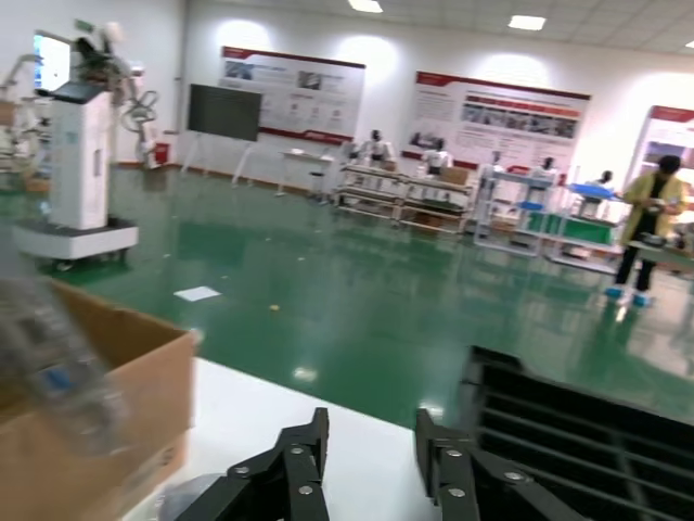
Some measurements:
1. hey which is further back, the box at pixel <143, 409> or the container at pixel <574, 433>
The container is further away.
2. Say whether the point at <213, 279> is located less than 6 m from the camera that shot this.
yes
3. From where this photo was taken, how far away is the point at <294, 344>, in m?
Roughly 2.449 m.
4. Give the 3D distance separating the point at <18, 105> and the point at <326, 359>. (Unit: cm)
It comes to 512.7 cm.
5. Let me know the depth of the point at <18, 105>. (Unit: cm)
It's about 492.0 cm away.
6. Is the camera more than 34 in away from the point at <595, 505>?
no
